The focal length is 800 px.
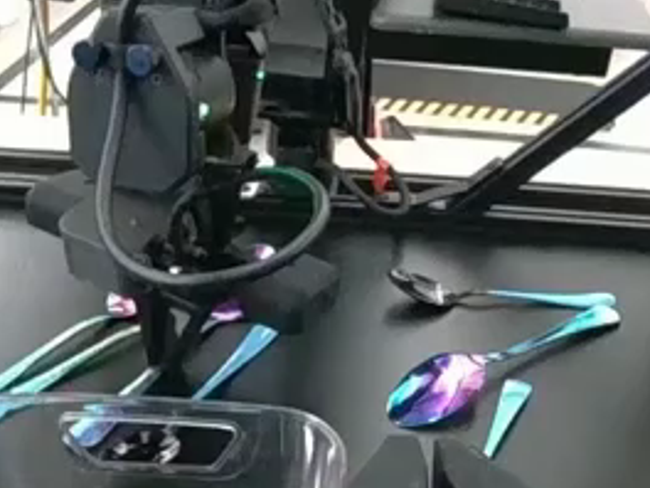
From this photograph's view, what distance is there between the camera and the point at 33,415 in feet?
1.082

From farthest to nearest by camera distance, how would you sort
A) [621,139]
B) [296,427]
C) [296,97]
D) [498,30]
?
1. [621,139]
2. [498,30]
3. [296,97]
4. [296,427]

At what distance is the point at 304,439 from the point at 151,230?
135 mm

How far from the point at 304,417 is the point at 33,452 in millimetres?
120

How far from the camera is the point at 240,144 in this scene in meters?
0.456

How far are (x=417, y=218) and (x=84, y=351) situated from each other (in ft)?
0.947

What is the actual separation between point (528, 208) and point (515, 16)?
0.367m

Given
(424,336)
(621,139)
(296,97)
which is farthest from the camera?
(621,139)

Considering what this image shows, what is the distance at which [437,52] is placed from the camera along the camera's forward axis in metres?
0.977

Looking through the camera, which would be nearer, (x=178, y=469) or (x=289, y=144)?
(x=178, y=469)

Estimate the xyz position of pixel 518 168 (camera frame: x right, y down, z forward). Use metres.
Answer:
(0.154, -0.059, 0.639)

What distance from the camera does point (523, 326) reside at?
21.88 inches

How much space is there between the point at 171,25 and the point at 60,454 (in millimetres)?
191

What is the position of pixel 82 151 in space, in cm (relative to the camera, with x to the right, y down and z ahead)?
(-10.6, -4.0, 36.1)

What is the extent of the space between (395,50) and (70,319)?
1.907ft

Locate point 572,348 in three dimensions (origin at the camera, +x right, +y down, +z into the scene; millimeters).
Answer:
(170, 72, 535)

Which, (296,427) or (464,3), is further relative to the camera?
(464,3)

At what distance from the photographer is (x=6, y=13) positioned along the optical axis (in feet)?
12.124

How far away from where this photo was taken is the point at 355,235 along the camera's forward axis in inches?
25.67

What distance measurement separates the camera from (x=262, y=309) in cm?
43.0

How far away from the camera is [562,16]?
37.11 inches

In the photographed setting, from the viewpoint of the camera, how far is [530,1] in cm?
94.4
